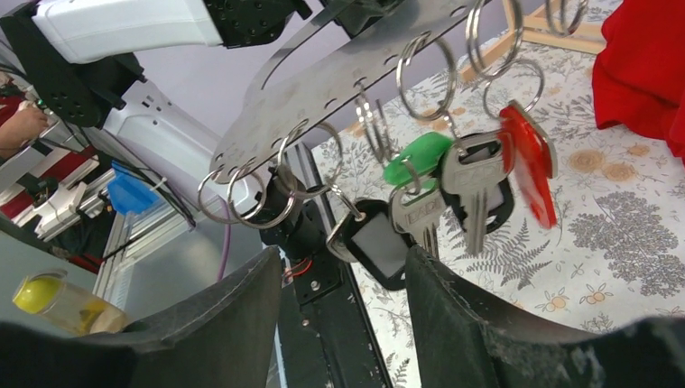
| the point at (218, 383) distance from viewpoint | 7 cm |
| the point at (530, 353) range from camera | 5 cm |
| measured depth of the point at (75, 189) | 131 cm |
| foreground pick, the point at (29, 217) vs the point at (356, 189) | The point at (356, 189) |
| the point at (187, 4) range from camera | 31 cm |
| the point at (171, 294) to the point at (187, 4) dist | 58 cm |
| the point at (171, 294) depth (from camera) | 73 cm |
